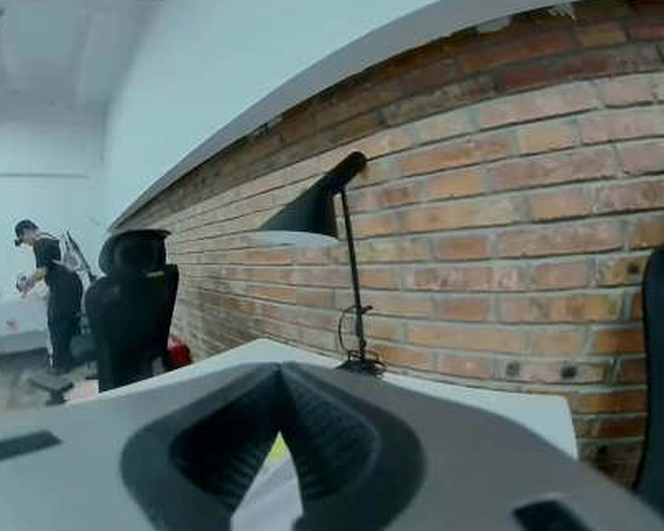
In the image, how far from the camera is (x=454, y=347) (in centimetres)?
50.6

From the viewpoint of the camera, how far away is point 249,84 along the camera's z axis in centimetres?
53.3

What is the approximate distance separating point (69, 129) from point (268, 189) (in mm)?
3476

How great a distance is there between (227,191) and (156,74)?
937mm

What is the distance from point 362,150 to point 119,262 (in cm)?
83.1

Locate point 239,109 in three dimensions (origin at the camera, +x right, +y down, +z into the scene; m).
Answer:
(-0.239, -0.429, 0.565)

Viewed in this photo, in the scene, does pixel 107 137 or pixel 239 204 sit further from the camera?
pixel 107 137

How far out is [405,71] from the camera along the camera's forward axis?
0.460 meters

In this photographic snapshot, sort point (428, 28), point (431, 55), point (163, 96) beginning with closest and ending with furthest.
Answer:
point (428, 28) → point (431, 55) → point (163, 96)

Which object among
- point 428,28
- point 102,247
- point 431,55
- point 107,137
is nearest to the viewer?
point 428,28

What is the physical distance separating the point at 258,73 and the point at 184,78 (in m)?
0.539

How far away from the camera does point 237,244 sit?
2.833ft

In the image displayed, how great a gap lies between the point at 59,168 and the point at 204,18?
298.0 cm

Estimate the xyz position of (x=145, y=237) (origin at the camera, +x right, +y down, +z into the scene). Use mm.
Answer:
(-658, -90, 718)

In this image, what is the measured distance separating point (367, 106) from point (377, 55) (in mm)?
122

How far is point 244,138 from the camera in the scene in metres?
0.773

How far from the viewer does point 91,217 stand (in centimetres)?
210.9

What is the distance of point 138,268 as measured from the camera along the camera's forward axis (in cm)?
71.0

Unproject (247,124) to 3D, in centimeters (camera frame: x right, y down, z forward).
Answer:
(-23.7, -41.9, 63.1)

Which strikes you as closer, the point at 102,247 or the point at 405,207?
the point at 405,207

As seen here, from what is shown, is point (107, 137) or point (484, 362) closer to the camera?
point (484, 362)

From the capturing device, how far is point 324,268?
26.07 inches

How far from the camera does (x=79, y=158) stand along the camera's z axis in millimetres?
1896
